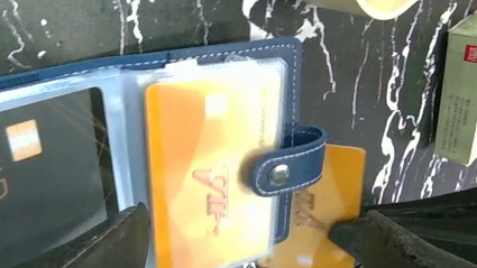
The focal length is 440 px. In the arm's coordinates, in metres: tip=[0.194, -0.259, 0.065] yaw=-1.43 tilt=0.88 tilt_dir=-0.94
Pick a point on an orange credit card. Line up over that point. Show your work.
Orange credit card: pixel (210, 125)
Going straight down, the gripper lands at: (188, 181)
Gap right in the picture ≈ 0.011 m
Gap up in the picture ≈ 0.021 m
Picture right, in the arm's axes = (cos(yaw), sin(yaw)) = (cos(-1.43), sin(-1.43)) = (0.140, -0.990)
Picture up, in the arm's axes = (-sin(yaw), cos(yaw)) = (0.990, 0.140)
Move = gap right · picture right + gap up · picture up = 0.011 · (0.140, -0.990) + 0.021 · (0.990, 0.140) = (0.022, -0.008) m
Target = tip + move = (0.194, -0.259) + (0.022, -0.008) = (0.216, -0.267) m
Length of the move = √(0.022² + (-0.008)²) = 0.023 m
Lined up before the move (within 0.02 m)? 0.023 ≥ 0.02, so no
